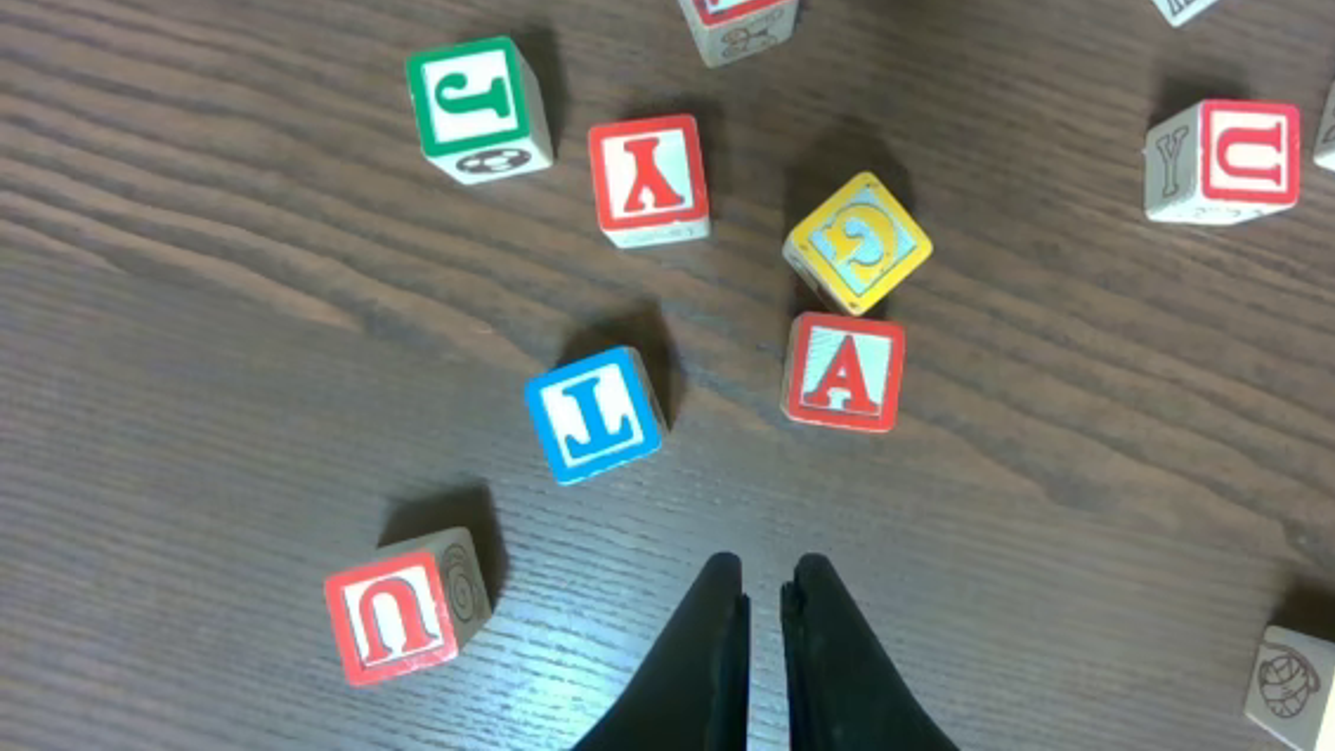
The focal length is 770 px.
### If this photo is mirrored horizontally, which side of the blue-faced cube at (591, 400) will the yellow cube at (858, 244) be on, left or right?
left

### If a banner gradually covered the image from the top down, which of the blue-faced cube at (591, 400) or the yellow cube at (858, 244) would be hidden first?
the yellow cube

### If a person has spotted the yellow cube at (858, 244), is looking leftward in the picture the right advice for finding the blue-faced cube at (591, 400)?
yes

